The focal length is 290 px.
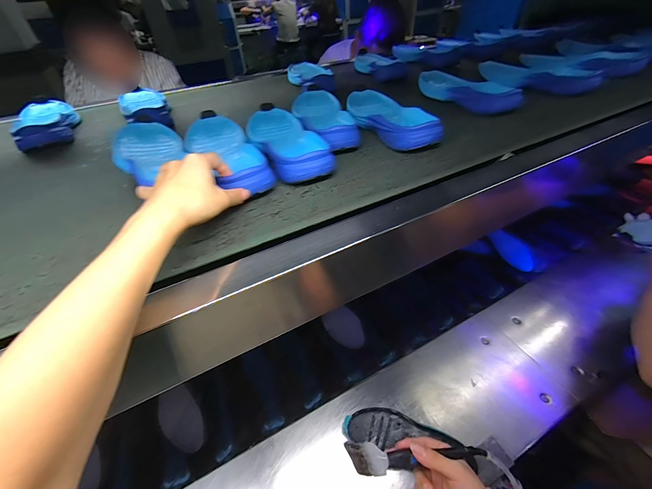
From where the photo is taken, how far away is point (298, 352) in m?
0.672

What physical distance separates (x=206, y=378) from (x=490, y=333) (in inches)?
24.81

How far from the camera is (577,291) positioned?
0.744 metres

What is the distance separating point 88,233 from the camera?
0.346 metres

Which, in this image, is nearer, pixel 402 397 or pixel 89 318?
pixel 89 318

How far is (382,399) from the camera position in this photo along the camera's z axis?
56.5 centimetres

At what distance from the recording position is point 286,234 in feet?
1.064

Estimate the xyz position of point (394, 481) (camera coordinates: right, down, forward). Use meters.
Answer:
(0.112, 0.386, 0.471)

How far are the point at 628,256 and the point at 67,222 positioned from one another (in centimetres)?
133.9

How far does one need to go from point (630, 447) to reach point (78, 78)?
6.040ft

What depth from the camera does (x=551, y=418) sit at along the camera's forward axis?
1.767ft

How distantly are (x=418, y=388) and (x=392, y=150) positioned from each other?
0.458 metres

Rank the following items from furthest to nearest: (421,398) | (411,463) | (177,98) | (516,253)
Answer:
(516,253)
(177,98)
(421,398)
(411,463)

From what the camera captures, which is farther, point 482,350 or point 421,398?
point 482,350

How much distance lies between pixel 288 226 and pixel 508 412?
56.0 centimetres

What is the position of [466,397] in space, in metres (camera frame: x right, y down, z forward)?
(0.274, 0.299, 0.565)

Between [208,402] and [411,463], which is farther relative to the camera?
[208,402]

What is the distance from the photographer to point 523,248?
34.46 inches

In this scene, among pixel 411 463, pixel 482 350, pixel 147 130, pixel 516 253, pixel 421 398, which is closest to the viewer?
pixel 411 463

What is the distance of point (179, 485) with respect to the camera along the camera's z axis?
50.4 cm

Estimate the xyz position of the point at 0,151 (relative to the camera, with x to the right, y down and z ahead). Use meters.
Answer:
(-0.595, -0.170, 0.529)

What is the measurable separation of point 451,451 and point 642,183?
1581 millimetres

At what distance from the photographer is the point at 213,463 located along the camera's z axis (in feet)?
1.746
